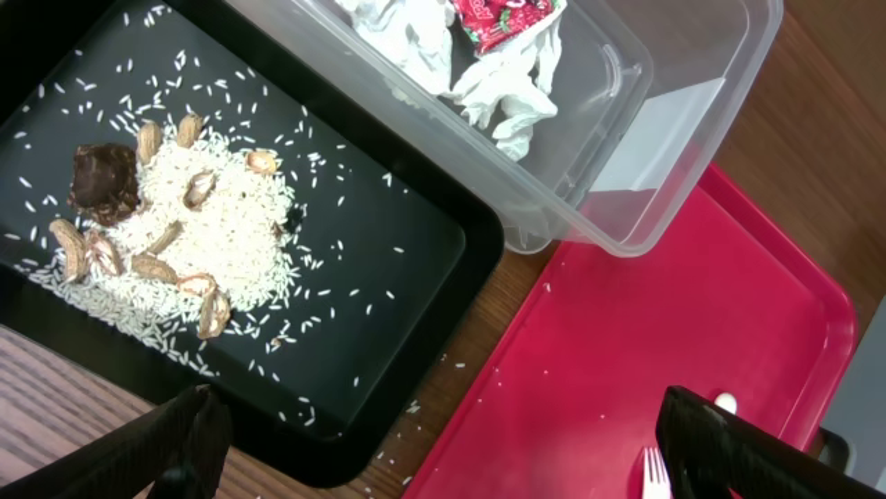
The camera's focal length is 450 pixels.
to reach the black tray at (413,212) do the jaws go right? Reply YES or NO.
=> NO
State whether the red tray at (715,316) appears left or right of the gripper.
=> To center on the red tray at (715,316), the arm must translate right.
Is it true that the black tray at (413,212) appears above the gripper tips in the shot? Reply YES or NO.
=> YES.
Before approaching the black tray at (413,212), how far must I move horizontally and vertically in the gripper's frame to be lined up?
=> The in-plane displacement from the gripper axis to the black tray at (413,212) amounts to 0.020 m to the left and 0.036 m down.
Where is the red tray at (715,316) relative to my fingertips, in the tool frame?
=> Using the gripper's own axes, the move from the fingertips to the red tray at (715,316) is 0.224 m to the right, 0.139 m down and 0.237 m forward.
